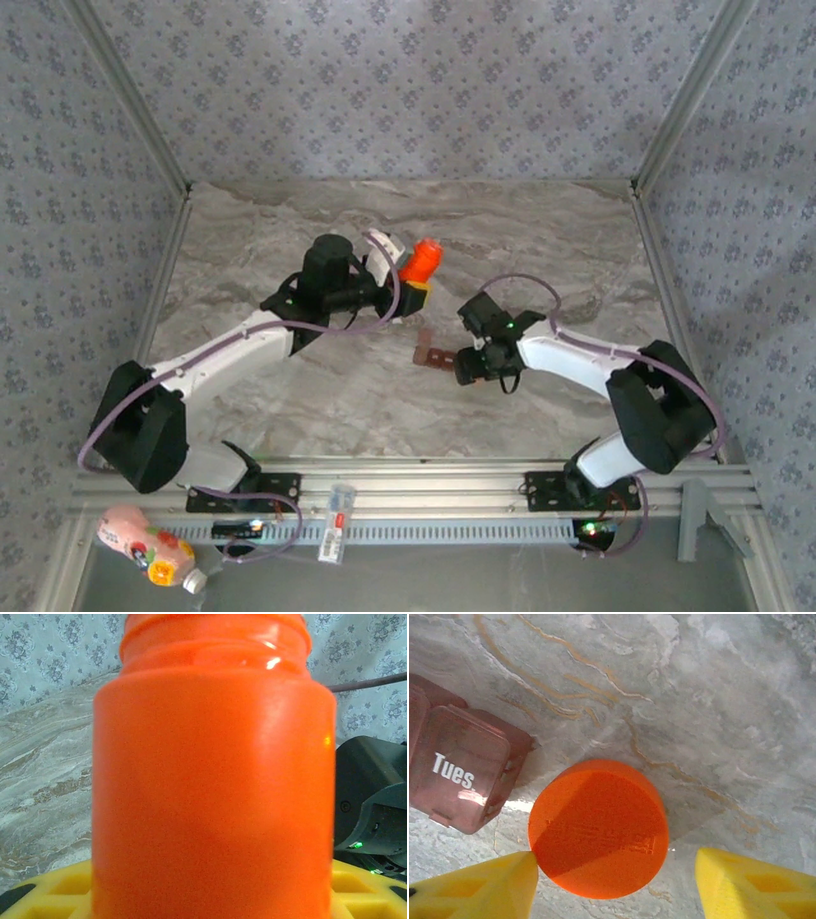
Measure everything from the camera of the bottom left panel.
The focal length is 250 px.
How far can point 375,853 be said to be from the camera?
15.2 cm

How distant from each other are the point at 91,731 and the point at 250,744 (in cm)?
47.8

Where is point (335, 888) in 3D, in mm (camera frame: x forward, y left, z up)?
(65, -34, -32)

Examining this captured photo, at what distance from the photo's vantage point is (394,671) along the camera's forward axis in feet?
1.685

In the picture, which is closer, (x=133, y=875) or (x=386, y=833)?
(x=133, y=875)

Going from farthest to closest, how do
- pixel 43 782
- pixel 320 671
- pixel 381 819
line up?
pixel 320 671
pixel 43 782
pixel 381 819

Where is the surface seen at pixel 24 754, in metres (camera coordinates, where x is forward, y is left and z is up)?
(0.397, 0.293, 0.020)

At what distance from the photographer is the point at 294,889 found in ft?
0.152

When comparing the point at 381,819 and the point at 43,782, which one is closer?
the point at 381,819

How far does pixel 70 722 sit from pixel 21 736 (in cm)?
8.3

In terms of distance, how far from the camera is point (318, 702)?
0.049 meters

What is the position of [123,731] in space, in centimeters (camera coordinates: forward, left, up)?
(4.8, 1.6, 0.7)

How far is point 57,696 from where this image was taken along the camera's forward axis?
0.514 metres

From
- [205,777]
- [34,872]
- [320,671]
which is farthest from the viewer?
[320,671]

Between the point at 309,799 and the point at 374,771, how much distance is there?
9.9cm

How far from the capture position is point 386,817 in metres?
0.134

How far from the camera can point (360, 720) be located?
0.598 m

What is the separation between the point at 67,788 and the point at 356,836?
0.373m

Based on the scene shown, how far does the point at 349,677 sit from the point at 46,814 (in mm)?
642

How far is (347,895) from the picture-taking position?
0.056m

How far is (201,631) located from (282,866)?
0.047 metres

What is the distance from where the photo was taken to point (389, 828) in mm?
138
